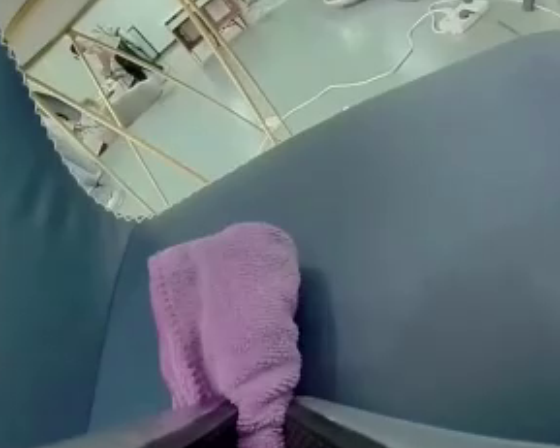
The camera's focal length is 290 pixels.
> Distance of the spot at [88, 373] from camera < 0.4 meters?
Yes
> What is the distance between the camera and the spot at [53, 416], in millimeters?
127 millimeters
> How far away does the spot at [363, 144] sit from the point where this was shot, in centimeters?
16.6 centimeters
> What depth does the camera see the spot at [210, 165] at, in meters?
1.181 meters
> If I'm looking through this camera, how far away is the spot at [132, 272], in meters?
0.203 meters
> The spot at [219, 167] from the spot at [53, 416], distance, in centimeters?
106.0 centimeters
